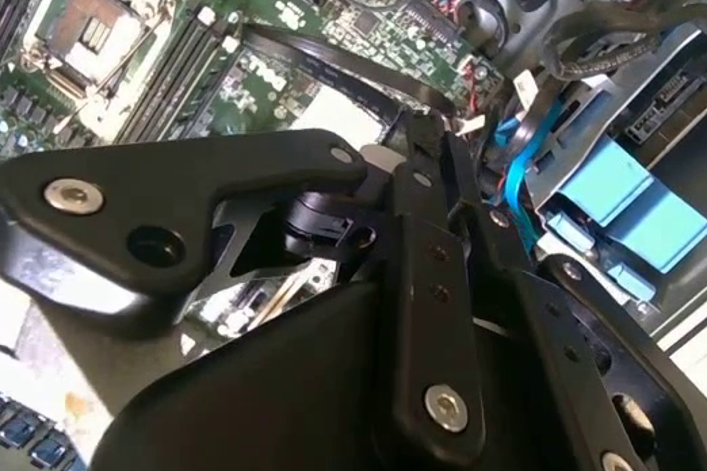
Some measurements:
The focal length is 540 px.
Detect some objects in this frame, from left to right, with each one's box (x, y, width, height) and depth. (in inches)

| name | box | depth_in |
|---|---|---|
| black memory slot | [116, 11, 102, 132] | 12.8 |
| black memory slot | [176, 58, 60, 80] | 13.2 |
| black cable | [473, 108, 28, 71] | 10.4 |
| blue flat cable | [494, 116, 26, 32] | 9.7 |
| blue flat cable | [505, 103, 57, 147] | 9.6 |
| black cable | [505, 77, 60, 84] | 8.7 |

